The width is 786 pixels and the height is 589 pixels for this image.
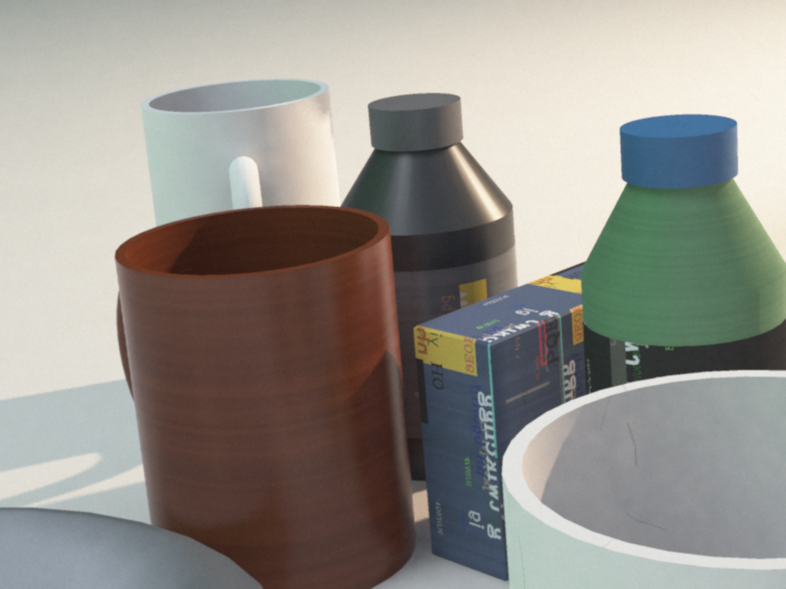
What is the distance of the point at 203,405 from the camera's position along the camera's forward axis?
0.43 meters

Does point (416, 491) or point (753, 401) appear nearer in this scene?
point (753, 401)

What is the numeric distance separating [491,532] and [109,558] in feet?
0.35

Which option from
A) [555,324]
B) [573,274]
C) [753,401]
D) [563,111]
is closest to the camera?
[753,401]

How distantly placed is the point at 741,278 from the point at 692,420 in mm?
134

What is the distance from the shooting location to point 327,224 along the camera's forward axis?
48.6 cm

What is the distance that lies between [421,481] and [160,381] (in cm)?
11.9

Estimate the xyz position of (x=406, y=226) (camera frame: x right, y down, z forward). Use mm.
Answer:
(4, -21, 502)

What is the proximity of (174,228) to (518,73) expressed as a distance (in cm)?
84.1

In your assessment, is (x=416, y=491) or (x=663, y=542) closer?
(x=663, y=542)

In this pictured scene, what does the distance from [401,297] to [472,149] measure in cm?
52.3

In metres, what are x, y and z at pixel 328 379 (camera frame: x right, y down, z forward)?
(-0.017, 0.023, 0.433)

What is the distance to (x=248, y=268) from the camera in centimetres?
49.5

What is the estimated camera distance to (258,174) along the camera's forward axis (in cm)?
55.7

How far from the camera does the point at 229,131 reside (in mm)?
565

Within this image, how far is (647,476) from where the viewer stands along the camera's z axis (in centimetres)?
27.8

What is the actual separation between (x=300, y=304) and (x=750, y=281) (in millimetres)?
116

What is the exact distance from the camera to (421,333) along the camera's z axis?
0.45 meters

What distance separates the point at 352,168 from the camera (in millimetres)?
997

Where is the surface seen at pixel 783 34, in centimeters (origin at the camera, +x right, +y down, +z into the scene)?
(33.2, -22.2, 137.3)

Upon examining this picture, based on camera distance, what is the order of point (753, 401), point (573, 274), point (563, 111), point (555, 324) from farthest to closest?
point (563, 111)
point (573, 274)
point (555, 324)
point (753, 401)

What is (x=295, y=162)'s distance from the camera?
22.68 inches

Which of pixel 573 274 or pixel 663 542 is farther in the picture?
pixel 573 274
